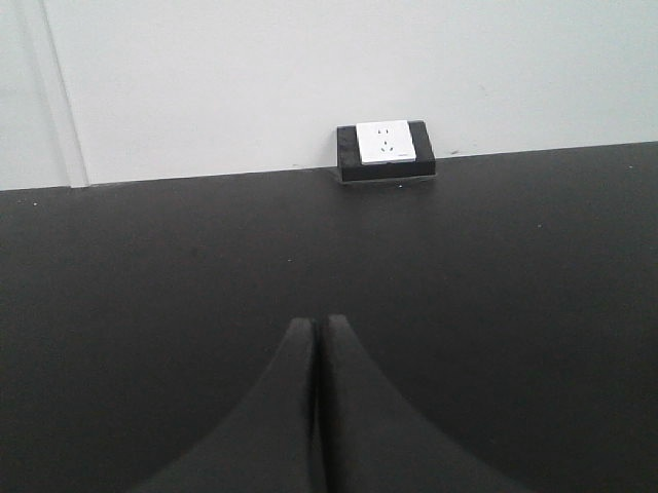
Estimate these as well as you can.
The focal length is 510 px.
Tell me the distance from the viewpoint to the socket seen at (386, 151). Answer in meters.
I'd say 0.786 m.

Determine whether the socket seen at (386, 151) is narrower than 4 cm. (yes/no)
no

